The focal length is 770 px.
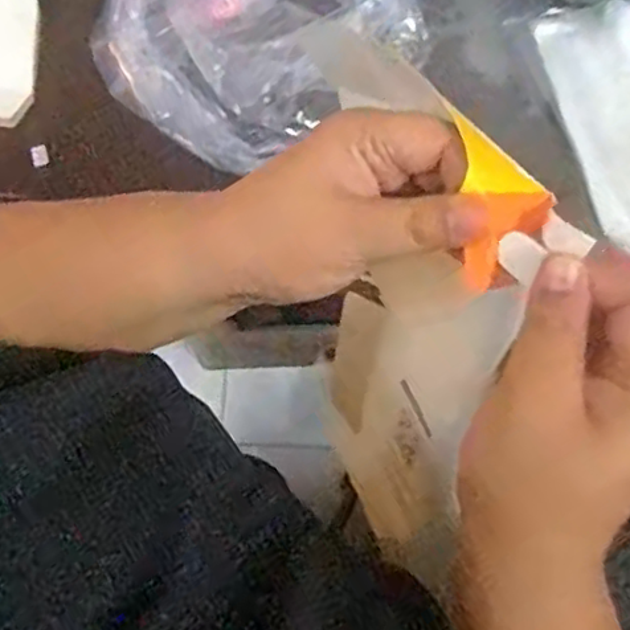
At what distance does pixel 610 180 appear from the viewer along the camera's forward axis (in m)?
0.675

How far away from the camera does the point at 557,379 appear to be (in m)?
0.248

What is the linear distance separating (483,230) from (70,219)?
0.176 meters

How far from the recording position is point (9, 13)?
2.257ft

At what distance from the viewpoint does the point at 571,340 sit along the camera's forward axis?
9.76 inches

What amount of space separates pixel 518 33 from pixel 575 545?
2.027ft

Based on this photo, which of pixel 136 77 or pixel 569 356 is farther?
pixel 136 77

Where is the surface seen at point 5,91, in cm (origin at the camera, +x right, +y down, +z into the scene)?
(-27.7, -20.0, 67.1)

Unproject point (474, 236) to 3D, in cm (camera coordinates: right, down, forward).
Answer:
(5.4, -2.7, 26.4)

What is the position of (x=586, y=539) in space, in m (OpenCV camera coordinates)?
(0.087, 0.071, 0.257)

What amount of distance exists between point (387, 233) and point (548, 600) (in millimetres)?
134

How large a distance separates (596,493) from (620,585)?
0.679 meters

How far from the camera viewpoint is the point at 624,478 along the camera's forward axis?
0.821ft

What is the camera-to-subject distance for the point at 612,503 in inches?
9.98

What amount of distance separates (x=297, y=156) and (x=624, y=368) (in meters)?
0.132

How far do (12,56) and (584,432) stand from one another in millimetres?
620

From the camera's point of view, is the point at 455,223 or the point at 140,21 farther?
the point at 140,21

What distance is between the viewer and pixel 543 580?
0.872 feet

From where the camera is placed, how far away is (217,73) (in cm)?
62.8

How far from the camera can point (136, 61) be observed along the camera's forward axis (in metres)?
0.657

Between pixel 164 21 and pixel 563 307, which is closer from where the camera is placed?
pixel 563 307
